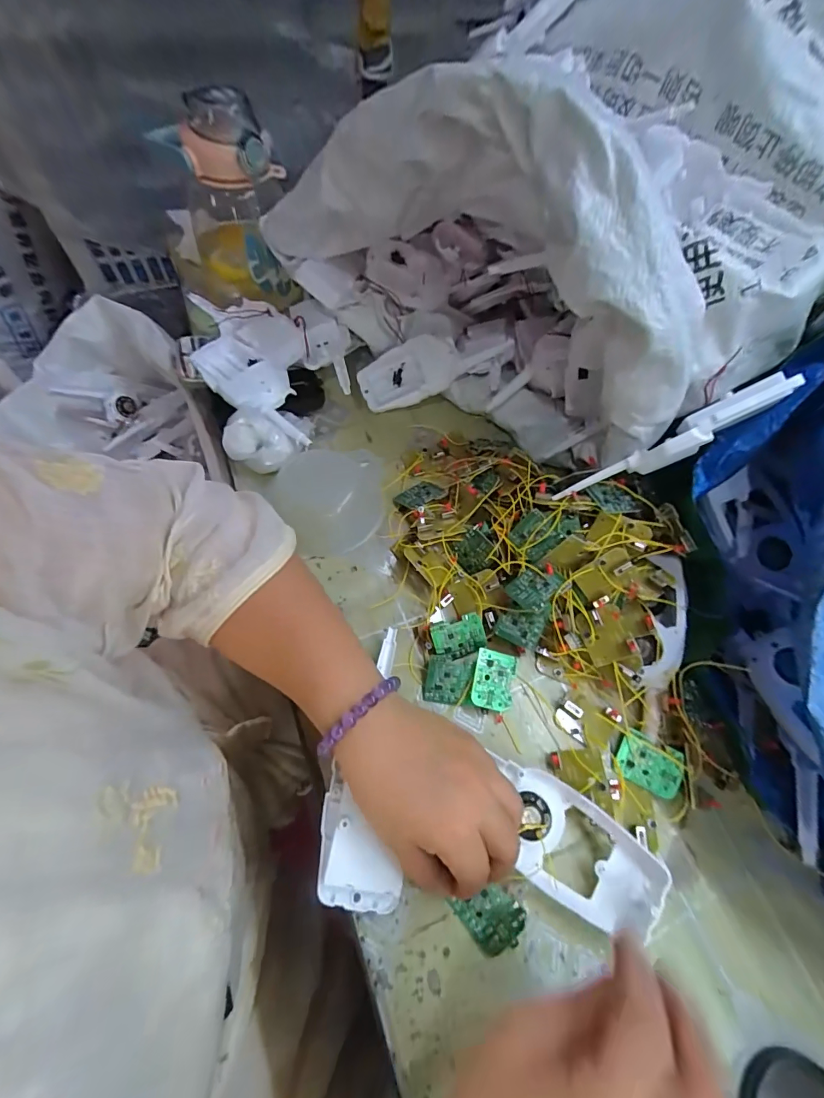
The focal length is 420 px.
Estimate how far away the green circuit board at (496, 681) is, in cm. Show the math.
Edge pixels: (500, 652), (488, 711)
True size: about 4.6 cm
Size in pixels = sqrt((500 - 488)^2 + (711 - 652)^2) = 60 px
Distance from the camera = focal length * true size / size in pixels = 420 * 4.6 / 60 = 32.2 cm
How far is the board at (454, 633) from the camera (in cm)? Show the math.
Edge pixels: (431, 644), (484, 630)
True size: about 4.4 cm
Size in pixels = sqrt((484 - 431)^2 + (644 - 630)^2) = 55 px
Distance from the camera = focal length * true size / size in pixels = 420 * 4.4 / 55 = 33.6 cm
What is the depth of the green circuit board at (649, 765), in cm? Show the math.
Edge pixels: (616, 748), (683, 782)
True size: about 5.5 cm
Size in pixels = sqrt((683 - 616)^2 + (782 - 748)^2) = 75 px
Distance from the camera = focal length * true size / size in pixels = 420 * 5.5 / 75 = 30.8 cm
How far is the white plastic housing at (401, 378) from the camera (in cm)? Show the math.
Edge pixels: (361, 394), (456, 349)
True size: about 11.4 cm
Size in pixels = sqrt((456 - 361)^2 + (394 - 349)^2) = 105 px
Distance from the camera = focal length * true size / size in pixels = 420 * 11.4 / 105 = 45.6 cm
